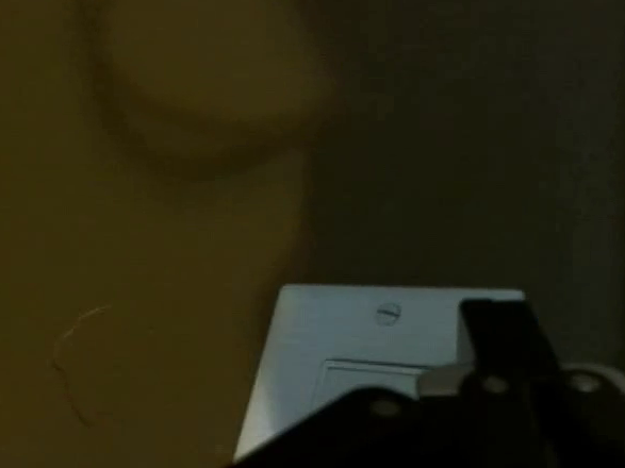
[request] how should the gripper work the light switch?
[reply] press the rocker gently, don't pry the plate
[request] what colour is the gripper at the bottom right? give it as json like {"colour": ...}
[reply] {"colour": "black"}
[request] Measure the straight-line distance from the spot at [352, 209] to the spot at [150, 451]. Report lengths in inches. Digits only.
[reply] 3.7
[request] Out of the spot at [249, 179] and the spot at [150, 451], which one is the farther away?
[reply] spot at [249, 179]
[request] how far away is the spot at [281, 118] from the switch @ [329, 321]
Report lengths in inches. Digits only.
[reply] 3.5
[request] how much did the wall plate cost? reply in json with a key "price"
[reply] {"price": "can't tell from the photo"}
[request] Along the viewing direction, how far away is the spot at [281, 118], in inches? Digits only.
[reply] 11.2
